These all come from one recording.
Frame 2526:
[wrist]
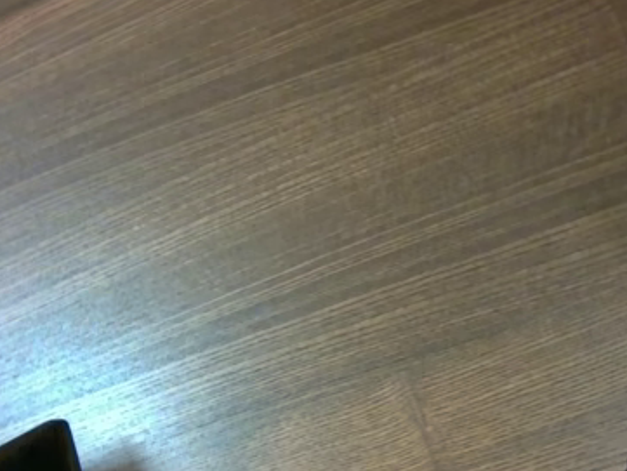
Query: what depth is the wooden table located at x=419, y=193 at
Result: The wooden table located at x=419, y=193 lies at roughly 29.3 centimetres from the camera.
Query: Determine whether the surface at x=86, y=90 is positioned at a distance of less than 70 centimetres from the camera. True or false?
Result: true
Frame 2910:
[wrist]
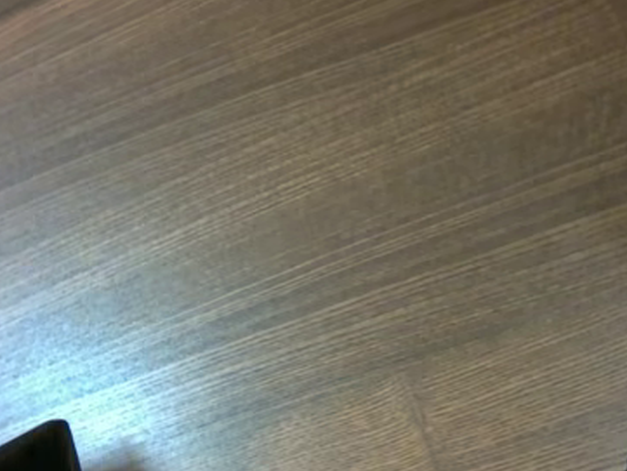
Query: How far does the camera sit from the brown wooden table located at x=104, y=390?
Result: The estimated depth of the brown wooden table located at x=104, y=390 from the camera is 32.5 centimetres.
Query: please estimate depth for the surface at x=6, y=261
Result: Judging by eye, the surface at x=6, y=261 is 34.7 centimetres from the camera.
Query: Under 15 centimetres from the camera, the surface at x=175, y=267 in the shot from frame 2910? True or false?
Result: false
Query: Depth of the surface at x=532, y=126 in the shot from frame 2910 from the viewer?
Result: The picture puts the surface at x=532, y=126 in the shot from frame 2910 at a depth of 28.2 centimetres.
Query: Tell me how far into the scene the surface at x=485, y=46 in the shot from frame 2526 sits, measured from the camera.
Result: The distance from the camera to the surface at x=485, y=46 in the shot from frame 2526 is 29.2 centimetres.
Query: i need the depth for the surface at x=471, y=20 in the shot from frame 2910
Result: The distance from the camera to the surface at x=471, y=20 in the shot from frame 2910 is 29.5 centimetres.
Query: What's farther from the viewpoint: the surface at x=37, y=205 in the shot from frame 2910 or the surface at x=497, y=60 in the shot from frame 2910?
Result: Out of the surface at x=37, y=205 in the shot from frame 2910 and the surface at x=497, y=60 in the shot from frame 2910, the one further from the camera is the surface at x=37, y=205 in the shot from frame 2910.
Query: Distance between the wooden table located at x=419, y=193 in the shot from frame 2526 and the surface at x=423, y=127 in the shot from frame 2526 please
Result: The wooden table located at x=419, y=193 in the shot from frame 2526 and the surface at x=423, y=127 in the shot from frame 2526 are 3.5 centimetres apart.
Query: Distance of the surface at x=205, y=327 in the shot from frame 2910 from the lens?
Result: Relative to the camera, the surface at x=205, y=327 in the shot from frame 2910 sits at a depth of 31.4 centimetres.
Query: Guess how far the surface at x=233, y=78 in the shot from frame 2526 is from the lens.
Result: The distance from the camera to the surface at x=233, y=78 in the shot from frame 2526 is 32.3 centimetres.
